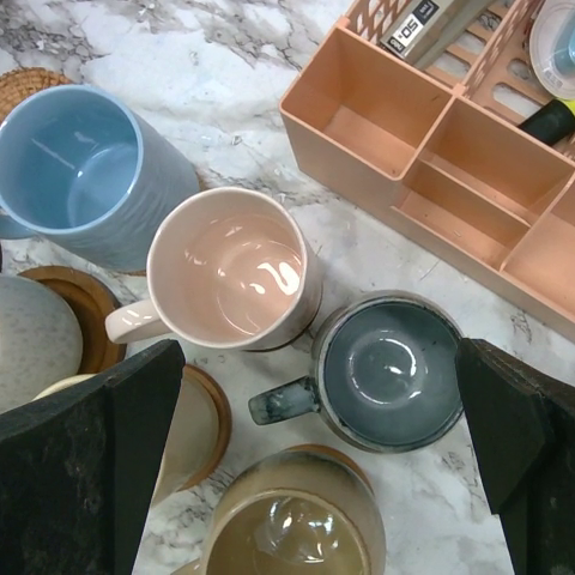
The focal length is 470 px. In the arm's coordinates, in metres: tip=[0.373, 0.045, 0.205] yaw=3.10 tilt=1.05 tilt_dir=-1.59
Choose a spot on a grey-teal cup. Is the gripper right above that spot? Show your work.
Grey-teal cup: pixel (381, 382)
Spot straight below the gripper: (331, 356)
Gap right in the picture ≈ 0.030 m
Gap up in the picture ≈ -0.016 m
Picture right, in the arm's axes = (cos(yaw), sin(yaw)) = (cos(3.10), sin(3.10)) = (-0.999, 0.042)
Picture up, in the arm's axes = (-sin(yaw), cos(yaw)) = (-0.042, -0.999)
Move = gap right × picture right + gap up × picture up = 0.030 × (-0.999, 0.042) + (-0.016) × (-0.042, -0.999) = (-0.029, 0.017) m
New position = tip + move = (0.373, 0.045) + (-0.029, 0.017) = (0.344, 0.062) m
Distance to move = √((-0.029)² + 0.017²) = 0.034 m
Lined up (within 0.02 m)? 0.034 ≥ 0.02, so no
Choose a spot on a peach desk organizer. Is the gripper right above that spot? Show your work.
Peach desk organizer: pixel (422, 149)
Spot straight below the gripper: (331, 356)
Gap right in the picture ≈ 0.051 m
Gap up in the picture ≈ 0.115 m
Picture right, in the arm's axes = (cos(yaw), sin(yaw)) = (cos(3.10), sin(3.10)) = (-0.999, 0.042)
Picture up, in the arm's axes = (-sin(yaw), cos(yaw)) = (-0.042, -0.999)
Move = gap right × picture right + gap up × picture up = 0.051 × (-0.999, 0.042) + 0.115 × (-0.042, -0.999) = (-0.056, -0.113) m
New position = tip + move = (0.373, 0.045) + (-0.056, -0.113) = (0.317, -0.068) m
Distance to move = √((-0.056)² + (-0.113)²) = 0.126 m
Lined up (within 0.02 m)? 0.126 ≥ 0.02, so no
